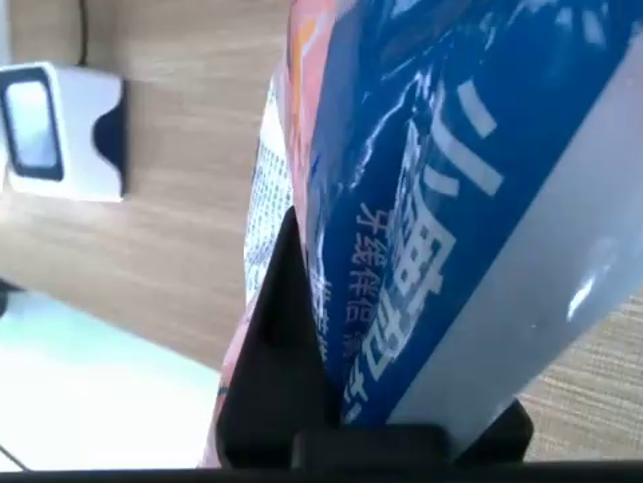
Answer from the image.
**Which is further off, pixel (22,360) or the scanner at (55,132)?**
pixel (22,360)

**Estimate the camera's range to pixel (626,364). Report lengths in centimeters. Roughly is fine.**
around 22 cm

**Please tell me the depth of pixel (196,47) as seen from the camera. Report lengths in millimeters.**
around 335 mm

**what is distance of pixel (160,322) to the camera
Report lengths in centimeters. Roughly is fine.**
around 38 cm

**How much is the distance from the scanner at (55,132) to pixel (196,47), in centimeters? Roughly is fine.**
around 13 cm

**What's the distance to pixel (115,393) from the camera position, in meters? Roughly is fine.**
around 1.69 m

